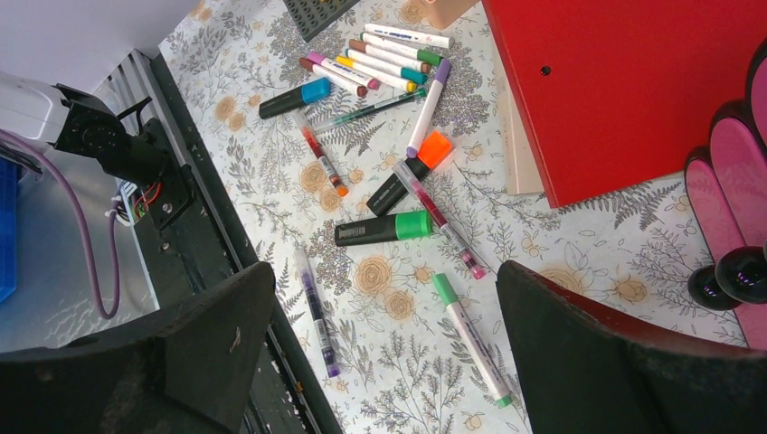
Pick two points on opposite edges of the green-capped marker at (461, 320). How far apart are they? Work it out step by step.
Actual size ≈ 12.2 cm
Edge pixels: (437, 274), (506, 405)
Size in the image = √((506 − 437)² + (405 − 274)²) = 148 px
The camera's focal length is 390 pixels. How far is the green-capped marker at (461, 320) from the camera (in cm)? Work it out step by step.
Depth = focal length × actual size ÷ size in the image = 390 × 12.2 ÷ 148 = 32.1 cm
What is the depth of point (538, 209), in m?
0.35
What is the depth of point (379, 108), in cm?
44.9
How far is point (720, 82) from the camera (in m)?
0.29
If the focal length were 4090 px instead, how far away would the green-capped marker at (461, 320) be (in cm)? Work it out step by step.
Depth = focal length × actual size ÷ size in the image = 4090 × 12.2 ÷ 148 = 337.1 cm
